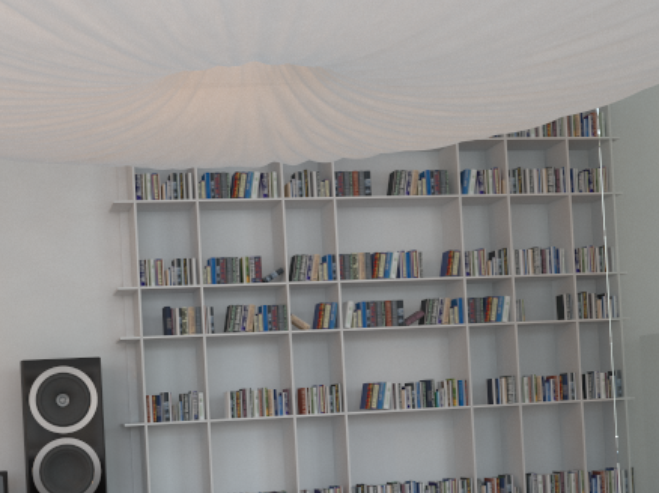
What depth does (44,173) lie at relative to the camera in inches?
205

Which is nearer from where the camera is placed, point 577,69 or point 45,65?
point 45,65

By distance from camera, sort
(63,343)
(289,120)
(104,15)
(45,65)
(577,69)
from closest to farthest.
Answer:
(104,15), (45,65), (577,69), (289,120), (63,343)

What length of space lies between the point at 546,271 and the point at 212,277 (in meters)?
1.37

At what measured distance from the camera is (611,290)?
3.28 metres

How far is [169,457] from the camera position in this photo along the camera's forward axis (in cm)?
518

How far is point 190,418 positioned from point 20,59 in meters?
3.78

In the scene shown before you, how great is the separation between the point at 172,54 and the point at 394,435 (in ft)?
13.8

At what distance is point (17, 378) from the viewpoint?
5.08m

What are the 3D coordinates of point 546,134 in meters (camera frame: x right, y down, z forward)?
(0.88, -0.45, 5.52)

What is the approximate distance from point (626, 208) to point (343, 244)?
92.7 inches

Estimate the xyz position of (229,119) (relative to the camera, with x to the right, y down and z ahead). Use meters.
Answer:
(-0.13, -0.16, 1.74)

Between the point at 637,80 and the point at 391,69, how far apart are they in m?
0.37

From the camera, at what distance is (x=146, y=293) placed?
17.1ft

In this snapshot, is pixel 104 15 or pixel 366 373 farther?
pixel 366 373

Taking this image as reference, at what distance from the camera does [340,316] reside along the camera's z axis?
518cm

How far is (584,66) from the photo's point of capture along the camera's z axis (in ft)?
5.00

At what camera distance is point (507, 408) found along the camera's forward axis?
543 centimetres

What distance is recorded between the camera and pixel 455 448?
5451mm

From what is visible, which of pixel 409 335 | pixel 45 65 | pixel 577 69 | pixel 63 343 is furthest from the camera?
pixel 409 335

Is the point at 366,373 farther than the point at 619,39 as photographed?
Yes

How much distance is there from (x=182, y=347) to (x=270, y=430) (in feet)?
1.58

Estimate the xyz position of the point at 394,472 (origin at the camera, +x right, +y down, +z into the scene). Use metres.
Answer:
(0.27, 0.92, 5.38)
